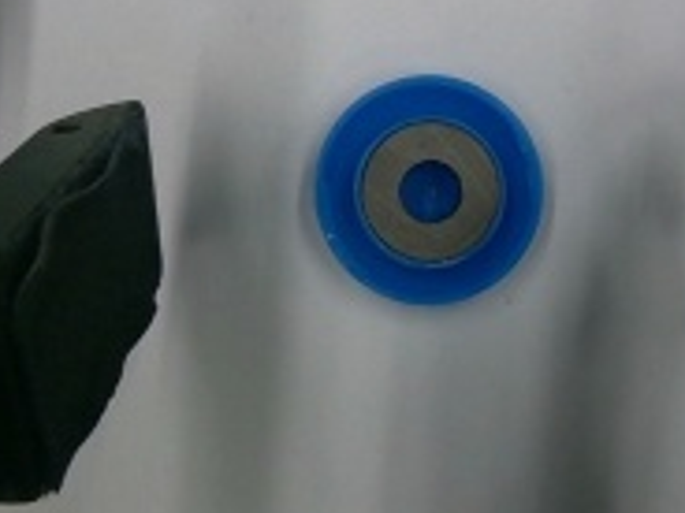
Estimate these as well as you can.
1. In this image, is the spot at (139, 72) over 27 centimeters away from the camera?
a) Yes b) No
b)
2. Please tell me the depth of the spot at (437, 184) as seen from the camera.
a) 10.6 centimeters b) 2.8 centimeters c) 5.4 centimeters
a)
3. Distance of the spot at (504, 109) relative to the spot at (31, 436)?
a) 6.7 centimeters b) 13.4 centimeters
a)
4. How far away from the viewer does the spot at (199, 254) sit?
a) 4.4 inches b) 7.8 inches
a)
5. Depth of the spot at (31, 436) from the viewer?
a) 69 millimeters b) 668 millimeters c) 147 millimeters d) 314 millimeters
a)
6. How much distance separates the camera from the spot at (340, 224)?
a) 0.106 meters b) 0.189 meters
a)
